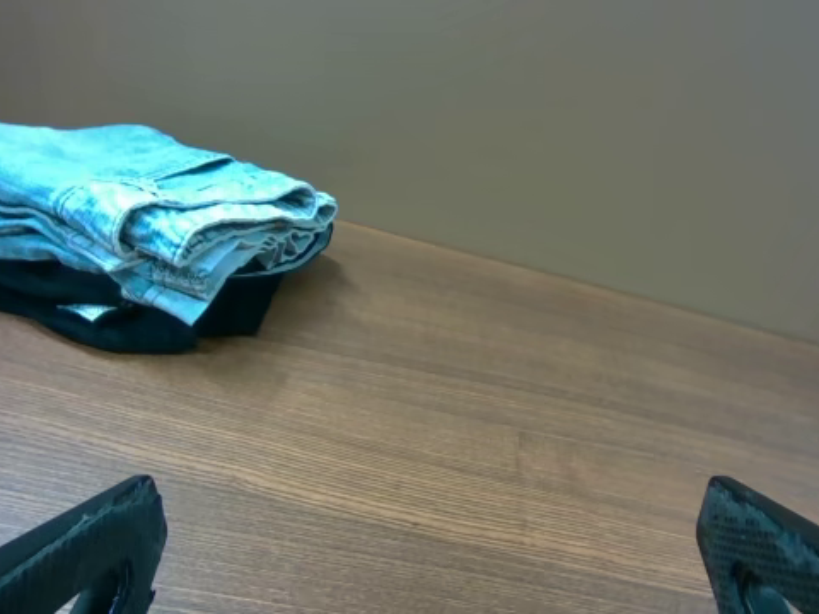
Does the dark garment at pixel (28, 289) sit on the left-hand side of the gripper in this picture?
yes
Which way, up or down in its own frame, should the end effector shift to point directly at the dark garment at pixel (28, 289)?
down
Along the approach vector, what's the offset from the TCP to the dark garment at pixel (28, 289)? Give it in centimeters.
24.2
